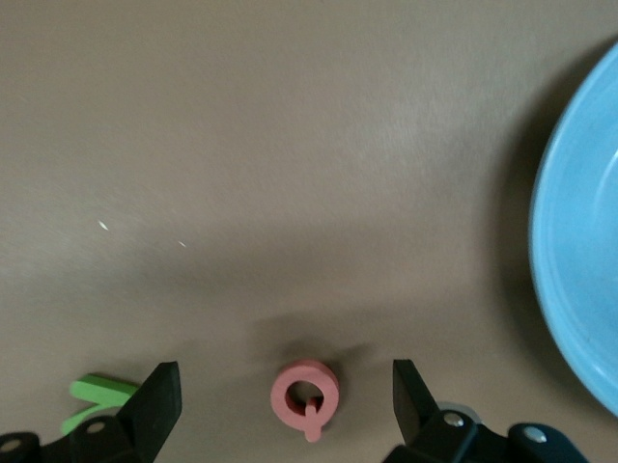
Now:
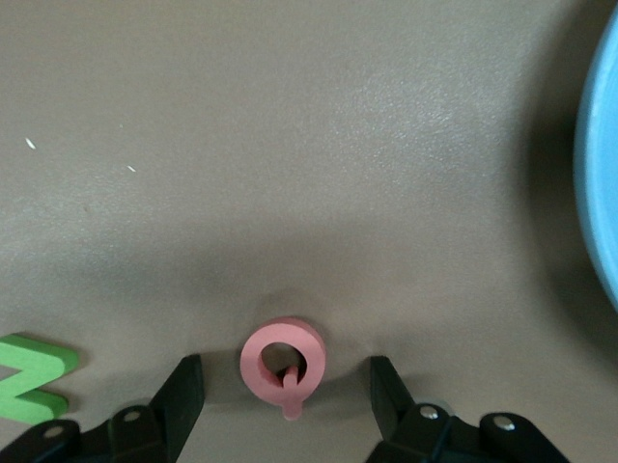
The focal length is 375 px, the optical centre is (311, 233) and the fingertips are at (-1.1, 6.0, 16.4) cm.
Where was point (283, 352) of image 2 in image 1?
[305, 390]
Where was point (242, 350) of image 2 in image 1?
[272, 388]
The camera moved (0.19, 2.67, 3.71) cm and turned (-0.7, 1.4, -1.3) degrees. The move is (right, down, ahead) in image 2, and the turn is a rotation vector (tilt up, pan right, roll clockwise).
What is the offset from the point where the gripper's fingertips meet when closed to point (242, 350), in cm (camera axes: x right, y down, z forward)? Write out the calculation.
Match in image 1: (272, 388)
Lens distortion: small
Corrected for the turn = (272, 388) rotated by (0.7, -1.4, 1.3) degrees = (259, 382)
Disparity in y = 382 − 350 = 32 px
Pixels from centre = 382 − 233 = 149 px
Depth = (focal length × move down − pixels from centre × move ahead) ÷ disparity = (375 × 2.67 − 149 × 3.71) ÷ 32 = (1001.25 − 552.79) ÷ 32 = 448.46 ÷ 32 = 14.0 cm
Right of the camera = (x − centre x) × depth ÷ focal length = (242 − 311) × 14.0 ÷ 375 = -2.6 cm
Down from the camera = (y − centre y) × depth ÷ focal length = (350 − 233) × 14.0 ÷ 375 = 4.4 cm
From the fingertips = (right, down, depth) − fingertips = (-2.6, 4.4, 14.0) − (-1.1, 6.0, 16.4) = (-1.5, -1.6, -2.4) cm
Between the fingers? no
